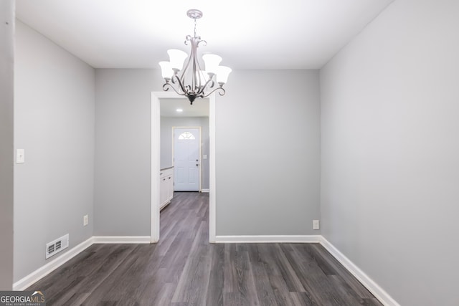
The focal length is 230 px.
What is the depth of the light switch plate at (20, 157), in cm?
202.9
